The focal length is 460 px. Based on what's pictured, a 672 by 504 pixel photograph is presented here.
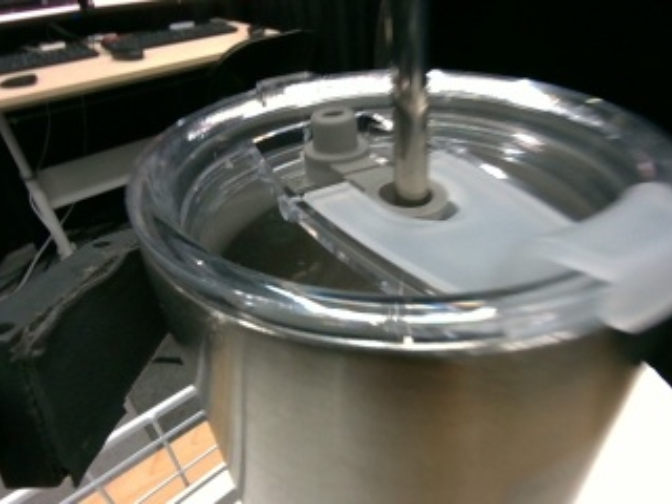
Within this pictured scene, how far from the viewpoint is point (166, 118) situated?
6.858ft

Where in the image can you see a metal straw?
[406,95]

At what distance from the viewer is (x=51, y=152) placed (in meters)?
1.855

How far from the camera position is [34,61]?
142.9cm

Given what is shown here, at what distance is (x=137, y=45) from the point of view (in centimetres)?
155.8

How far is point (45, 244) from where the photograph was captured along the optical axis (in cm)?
193.5

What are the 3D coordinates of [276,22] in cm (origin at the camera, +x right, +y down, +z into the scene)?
(-25.6, -99.7, 198.6)

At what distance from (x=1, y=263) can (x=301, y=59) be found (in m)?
1.465

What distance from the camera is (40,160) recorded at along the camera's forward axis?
6.060 ft

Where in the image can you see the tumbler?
[391, 410]

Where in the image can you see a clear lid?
[465, 234]

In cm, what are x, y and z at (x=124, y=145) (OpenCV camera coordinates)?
(-90.5, -45.7, 201.4)

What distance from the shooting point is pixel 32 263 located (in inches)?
74.06

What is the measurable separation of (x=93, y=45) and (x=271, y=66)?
0.641m

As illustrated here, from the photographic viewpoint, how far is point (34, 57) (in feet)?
4.789
